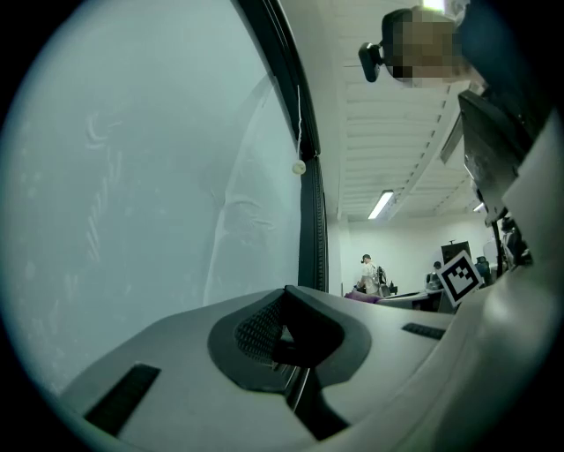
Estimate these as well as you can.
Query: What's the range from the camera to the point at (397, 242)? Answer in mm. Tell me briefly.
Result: 2763 mm from the camera.
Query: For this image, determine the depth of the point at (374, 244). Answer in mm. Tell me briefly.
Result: Maybe 2889 mm.
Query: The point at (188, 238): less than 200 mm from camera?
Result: yes
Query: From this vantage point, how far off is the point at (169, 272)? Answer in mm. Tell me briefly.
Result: Roughly 79 mm.
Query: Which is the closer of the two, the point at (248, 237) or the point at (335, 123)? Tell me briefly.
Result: Looks like the point at (248, 237).
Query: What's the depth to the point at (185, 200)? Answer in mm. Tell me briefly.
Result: It's 96 mm away.
